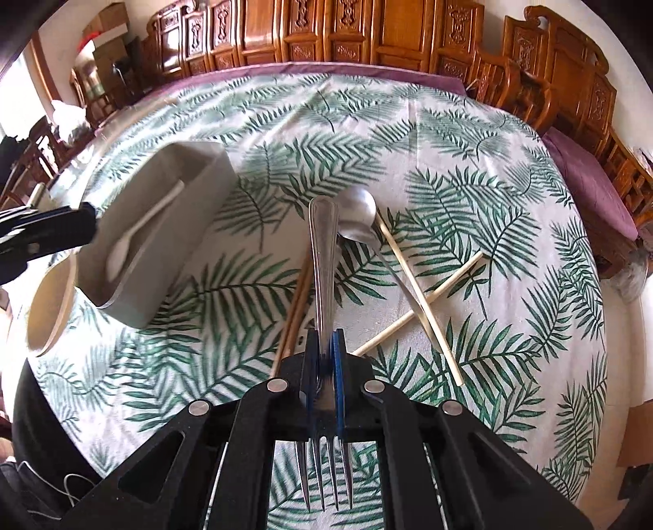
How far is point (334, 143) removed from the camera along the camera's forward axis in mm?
297

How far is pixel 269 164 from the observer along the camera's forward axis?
282 millimetres

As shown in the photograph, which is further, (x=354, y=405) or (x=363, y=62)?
(x=363, y=62)

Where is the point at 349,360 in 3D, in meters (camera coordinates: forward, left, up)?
(0.098, -0.010, -0.035)

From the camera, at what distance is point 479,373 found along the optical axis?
15.9 cm

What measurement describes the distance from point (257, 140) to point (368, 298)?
27.4 centimetres

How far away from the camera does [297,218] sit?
0.777 feet

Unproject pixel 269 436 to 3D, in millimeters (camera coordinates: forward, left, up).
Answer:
(61, 16, -47)

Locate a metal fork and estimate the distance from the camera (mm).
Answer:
(323, 253), 155 mm

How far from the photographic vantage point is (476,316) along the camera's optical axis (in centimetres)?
18.1

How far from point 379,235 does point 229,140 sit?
0.277m

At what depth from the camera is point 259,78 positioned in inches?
18.75

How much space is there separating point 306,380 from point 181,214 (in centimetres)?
18.9

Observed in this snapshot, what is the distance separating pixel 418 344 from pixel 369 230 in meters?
0.104

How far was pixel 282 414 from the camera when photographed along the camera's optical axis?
71 millimetres

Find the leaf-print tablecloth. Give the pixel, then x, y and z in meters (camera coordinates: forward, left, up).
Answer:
[469, 204], at (0.238, -0.161, 0.079)

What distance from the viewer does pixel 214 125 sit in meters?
0.358

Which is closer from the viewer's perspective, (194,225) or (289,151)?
(194,225)

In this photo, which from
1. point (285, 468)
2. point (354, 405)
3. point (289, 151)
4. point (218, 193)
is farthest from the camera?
point (289, 151)
